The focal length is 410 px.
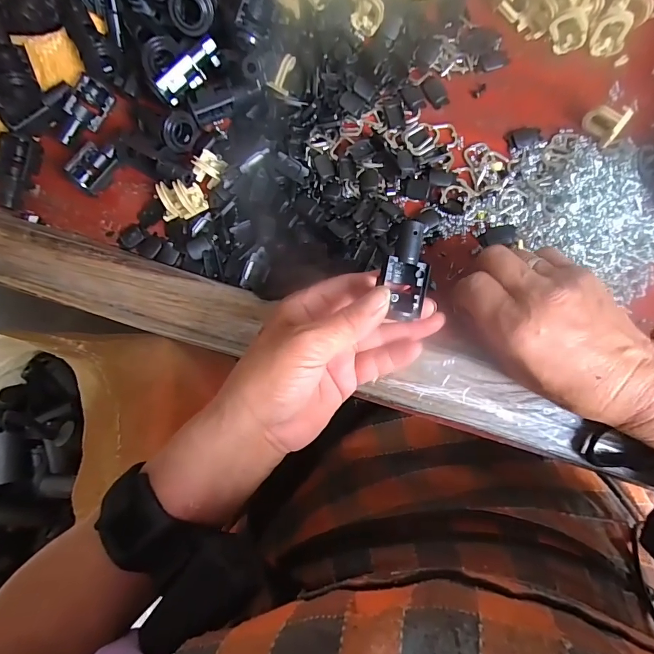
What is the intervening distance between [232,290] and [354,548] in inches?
7.12

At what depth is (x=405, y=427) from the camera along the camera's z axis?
0.33 meters

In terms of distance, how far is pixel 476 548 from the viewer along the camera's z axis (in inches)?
9.21

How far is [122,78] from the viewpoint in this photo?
302 millimetres

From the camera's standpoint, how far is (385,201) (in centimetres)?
28.0

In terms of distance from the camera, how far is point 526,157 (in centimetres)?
28.3

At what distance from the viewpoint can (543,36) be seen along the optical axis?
29.5 cm

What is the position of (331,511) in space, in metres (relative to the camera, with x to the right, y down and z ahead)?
(0.003, 0.128, 0.283)

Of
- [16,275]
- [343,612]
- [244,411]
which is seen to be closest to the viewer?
[343,612]

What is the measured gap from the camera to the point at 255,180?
281 mm

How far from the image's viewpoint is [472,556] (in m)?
0.23

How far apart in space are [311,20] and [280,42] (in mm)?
31

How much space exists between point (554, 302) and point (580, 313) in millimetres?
13

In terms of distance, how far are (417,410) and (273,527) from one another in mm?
133

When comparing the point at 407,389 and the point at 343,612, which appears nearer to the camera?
the point at 343,612

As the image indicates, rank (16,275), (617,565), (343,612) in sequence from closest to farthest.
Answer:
(343,612), (617,565), (16,275)

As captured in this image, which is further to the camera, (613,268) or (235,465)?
(613,268)

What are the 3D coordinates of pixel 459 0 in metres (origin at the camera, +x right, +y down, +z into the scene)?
(0.098, -0.241, 0.300)

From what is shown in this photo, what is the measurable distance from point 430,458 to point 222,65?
323 mm

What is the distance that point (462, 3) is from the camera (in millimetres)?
299

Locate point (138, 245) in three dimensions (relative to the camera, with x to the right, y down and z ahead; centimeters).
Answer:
(-13.8, -5.9, 29.8)

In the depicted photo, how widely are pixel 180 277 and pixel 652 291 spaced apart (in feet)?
1.02

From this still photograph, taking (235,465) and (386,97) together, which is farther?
(386,97)
